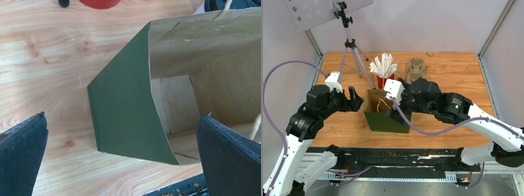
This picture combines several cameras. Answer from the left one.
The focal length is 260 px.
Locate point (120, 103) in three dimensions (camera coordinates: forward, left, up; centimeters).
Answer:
(28.8, 1.1, -0.6)

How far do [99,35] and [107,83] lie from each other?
0.180 metres

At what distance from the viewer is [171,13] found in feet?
1.757

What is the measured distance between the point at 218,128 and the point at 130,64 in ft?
0.451

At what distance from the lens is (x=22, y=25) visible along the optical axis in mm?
432

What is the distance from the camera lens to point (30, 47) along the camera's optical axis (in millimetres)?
430

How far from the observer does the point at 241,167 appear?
0.312 feet

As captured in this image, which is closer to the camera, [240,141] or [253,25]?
[240,141]

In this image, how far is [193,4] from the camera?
55.9cm

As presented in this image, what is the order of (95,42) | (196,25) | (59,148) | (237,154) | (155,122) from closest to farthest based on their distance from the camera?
1. (237,154)
2. (155,122)
3. (196,25)
4. (59,148)
5. (95,42)

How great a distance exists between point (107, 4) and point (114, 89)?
9.41 inches

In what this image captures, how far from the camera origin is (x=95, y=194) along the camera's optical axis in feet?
1.389

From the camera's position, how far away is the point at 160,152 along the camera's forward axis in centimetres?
21.1

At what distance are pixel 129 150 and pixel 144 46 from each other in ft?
0.417

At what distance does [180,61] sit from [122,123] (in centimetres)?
13.6

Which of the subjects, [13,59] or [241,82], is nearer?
[241,82]

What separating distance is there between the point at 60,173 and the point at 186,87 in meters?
0.280

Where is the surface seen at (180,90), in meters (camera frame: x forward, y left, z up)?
(0.507, -0.095, 0.016)

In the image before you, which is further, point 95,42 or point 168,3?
point 168,3

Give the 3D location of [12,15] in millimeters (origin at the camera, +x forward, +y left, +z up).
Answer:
(429, 200, 140)

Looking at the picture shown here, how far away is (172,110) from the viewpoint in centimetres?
49.4

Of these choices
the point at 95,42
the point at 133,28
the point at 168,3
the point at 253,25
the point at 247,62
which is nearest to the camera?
the point at 253,25

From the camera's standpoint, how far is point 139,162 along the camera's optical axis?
1.498 ft
